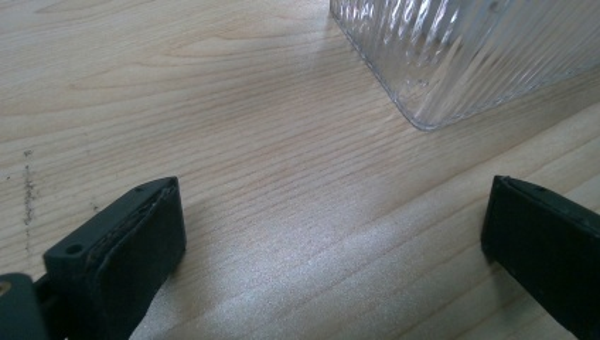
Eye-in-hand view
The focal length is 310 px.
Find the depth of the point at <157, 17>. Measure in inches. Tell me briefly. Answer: From the lens, the point at <157, 17> is about 6in away.
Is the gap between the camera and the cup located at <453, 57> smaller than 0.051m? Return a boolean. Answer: false
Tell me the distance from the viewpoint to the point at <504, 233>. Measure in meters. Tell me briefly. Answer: The point at <504, 233> lies at roughly 0.08m from the camera.
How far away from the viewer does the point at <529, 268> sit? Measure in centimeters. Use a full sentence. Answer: From the viewpoint of this photo, the point at <529, 268> is 8cm away.
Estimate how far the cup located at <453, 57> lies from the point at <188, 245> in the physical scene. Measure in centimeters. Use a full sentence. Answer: In the real scene, the point at <188, 245> and the cup located at <453, 57> are separated by 10cm, point to point.
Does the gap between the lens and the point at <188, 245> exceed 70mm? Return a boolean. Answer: true
